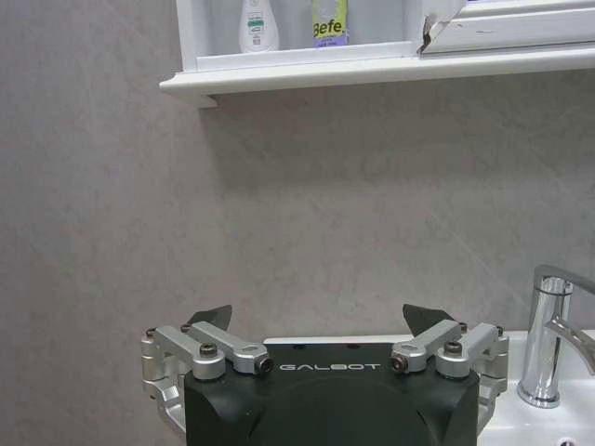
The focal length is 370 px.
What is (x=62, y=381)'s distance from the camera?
43.8 cm

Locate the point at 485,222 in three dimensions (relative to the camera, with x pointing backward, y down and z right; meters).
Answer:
(-0.374, -0.006, 0.193)

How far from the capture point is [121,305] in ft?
1.363

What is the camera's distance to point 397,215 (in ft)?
1.240

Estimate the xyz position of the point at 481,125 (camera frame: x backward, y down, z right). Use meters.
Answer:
(-0.358, -0.101, 0.180)

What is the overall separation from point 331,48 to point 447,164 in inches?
6.62

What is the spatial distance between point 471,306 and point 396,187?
15.4 cm

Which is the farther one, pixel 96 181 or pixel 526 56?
pixel 96 181

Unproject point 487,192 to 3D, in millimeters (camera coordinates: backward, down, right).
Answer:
(-369, -36, 192)

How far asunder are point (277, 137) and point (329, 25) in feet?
0.369

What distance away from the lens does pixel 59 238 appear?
0.405 metres

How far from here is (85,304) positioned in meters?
0.418

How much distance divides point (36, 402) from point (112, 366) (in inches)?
4.52

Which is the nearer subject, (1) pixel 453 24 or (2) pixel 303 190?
(1) pixel 453 24

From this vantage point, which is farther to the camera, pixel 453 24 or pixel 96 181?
pixel 96 181

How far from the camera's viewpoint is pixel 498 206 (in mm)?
371

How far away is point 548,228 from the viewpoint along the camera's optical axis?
1.220 ft

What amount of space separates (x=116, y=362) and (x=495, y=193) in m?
0.462

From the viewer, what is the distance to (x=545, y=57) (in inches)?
10.48

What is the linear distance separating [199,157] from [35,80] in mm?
189

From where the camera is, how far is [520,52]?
271 millimetres
